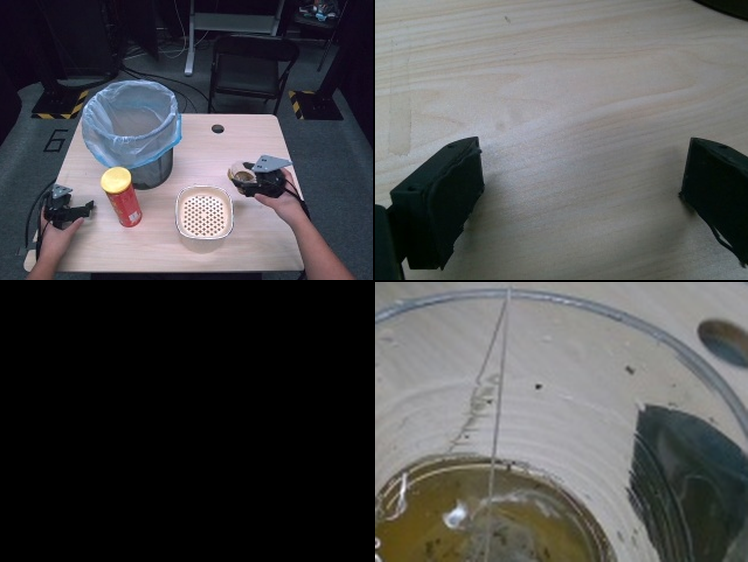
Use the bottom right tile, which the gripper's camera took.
The estimated depth of the surface at x=460, y=458 from the camera is 16 centimeters.
The distance between the lens and the surface at x=450, y=453 is 16 centimeters.
From where the picture was taken, the surface at x=504, y=451 is about 16 centimeters away.
Of the surface at x=520, y=427 and the surface at x=721, y=360, the one nearer the lens is the surface at x=520, y=427.
Relative to the camera, the surface at x=614, y=374 sits at a depth of 13 centimeters.
The distance from the camera to the surface at x=427, y=287 comes out to 32 centimeters.
